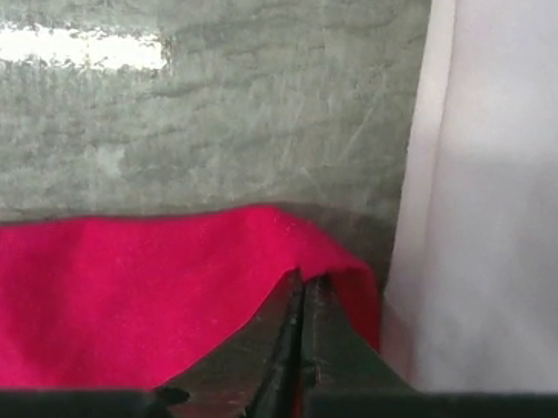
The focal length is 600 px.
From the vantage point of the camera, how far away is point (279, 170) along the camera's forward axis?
0.508 feet

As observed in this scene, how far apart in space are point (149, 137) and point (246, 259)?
3.9 centimetres

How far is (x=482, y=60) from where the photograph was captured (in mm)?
105

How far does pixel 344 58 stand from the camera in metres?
0.146

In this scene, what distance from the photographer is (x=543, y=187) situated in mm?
106

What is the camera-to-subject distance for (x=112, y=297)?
0.161 metres

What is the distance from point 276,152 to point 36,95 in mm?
61

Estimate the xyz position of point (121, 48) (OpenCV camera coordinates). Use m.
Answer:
(-0.038, -0.039, 0.150)

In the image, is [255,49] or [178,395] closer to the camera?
[178,395]

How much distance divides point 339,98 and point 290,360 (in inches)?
2.99

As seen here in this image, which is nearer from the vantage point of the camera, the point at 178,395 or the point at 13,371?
the point at 178,395

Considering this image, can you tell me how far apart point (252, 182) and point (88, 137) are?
0.140 feet

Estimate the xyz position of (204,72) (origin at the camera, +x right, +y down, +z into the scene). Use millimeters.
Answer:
(-18, -33, 150)

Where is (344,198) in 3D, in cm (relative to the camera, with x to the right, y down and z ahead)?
(1.7, -0.3, 15.5)

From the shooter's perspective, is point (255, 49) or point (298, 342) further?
point (255, 49)

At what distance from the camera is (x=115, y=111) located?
0.154 meters

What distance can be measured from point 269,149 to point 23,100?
0.062m

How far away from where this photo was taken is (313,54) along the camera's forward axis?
0.147 meters

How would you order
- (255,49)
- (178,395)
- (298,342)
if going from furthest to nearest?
(255,49), (298,342), (178,395)

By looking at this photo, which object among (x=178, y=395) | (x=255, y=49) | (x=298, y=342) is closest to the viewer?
(x=178, y=395)

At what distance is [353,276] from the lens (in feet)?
0.485

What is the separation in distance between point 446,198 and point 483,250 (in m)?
0.012

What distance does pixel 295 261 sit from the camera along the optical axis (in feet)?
0.491
